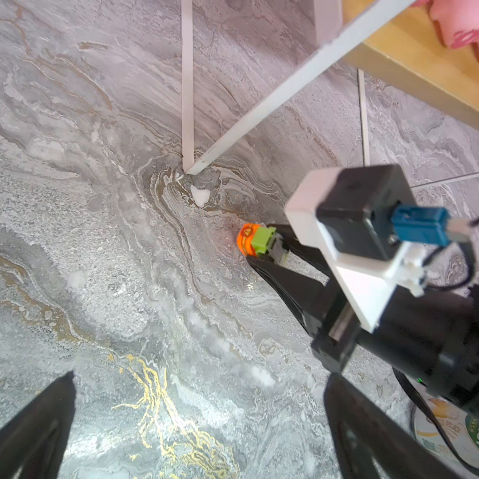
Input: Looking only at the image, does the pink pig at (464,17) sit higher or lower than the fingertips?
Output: higher
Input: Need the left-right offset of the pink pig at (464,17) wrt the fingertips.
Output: right: 134 mm
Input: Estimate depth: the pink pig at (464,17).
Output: ~136 mm
